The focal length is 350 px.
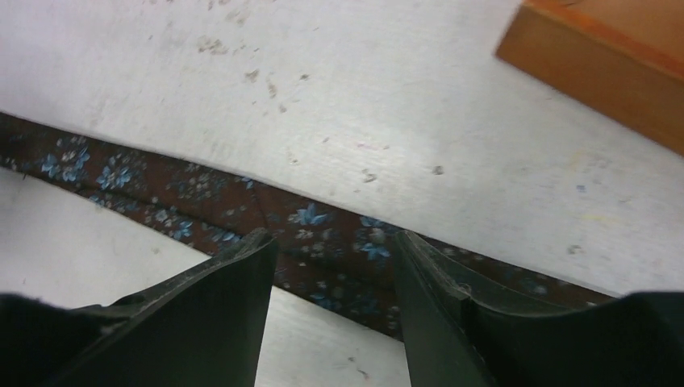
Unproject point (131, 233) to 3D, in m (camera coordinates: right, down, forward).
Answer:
(-0.130, 0.025, 0.217)

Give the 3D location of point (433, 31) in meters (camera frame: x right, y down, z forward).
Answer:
(0.053, -0.091, 0.196)

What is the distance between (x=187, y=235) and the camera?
8.22 inches

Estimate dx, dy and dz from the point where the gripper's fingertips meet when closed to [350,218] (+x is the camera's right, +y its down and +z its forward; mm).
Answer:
(9, -4, 44)

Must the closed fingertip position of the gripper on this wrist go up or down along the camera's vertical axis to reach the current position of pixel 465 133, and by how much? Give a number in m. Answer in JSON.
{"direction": "up", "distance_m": 0.050}

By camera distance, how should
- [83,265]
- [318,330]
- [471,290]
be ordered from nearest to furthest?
[471,290], [318,330], [83,265]

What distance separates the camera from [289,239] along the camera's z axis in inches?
7.78

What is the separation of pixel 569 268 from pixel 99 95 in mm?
298

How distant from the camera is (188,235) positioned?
20.9 centimetres

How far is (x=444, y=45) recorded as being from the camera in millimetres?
194

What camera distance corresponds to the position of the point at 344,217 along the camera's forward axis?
0.19m

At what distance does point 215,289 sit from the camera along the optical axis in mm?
82

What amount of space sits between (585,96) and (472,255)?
0.10 m

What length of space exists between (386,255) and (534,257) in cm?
7.5

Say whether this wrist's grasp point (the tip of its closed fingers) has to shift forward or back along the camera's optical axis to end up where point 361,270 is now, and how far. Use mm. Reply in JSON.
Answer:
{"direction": "forward", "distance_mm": 40}

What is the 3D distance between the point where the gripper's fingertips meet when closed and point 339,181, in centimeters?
5.4

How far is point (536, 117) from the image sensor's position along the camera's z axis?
0.599 ft

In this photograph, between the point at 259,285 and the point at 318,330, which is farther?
the point at 318,330

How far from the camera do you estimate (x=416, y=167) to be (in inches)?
7.52

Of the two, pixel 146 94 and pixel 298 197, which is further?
pixel 146 94

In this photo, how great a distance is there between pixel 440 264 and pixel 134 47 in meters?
0.24

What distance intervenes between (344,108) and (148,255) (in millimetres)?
149

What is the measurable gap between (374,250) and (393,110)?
0.08 m

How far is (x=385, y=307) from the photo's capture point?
0.19 m

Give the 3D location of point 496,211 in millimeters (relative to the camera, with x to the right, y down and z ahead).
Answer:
(82, 10, 182)

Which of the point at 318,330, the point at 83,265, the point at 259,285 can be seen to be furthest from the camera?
the point at 83,265

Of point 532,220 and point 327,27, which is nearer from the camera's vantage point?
point 532,220
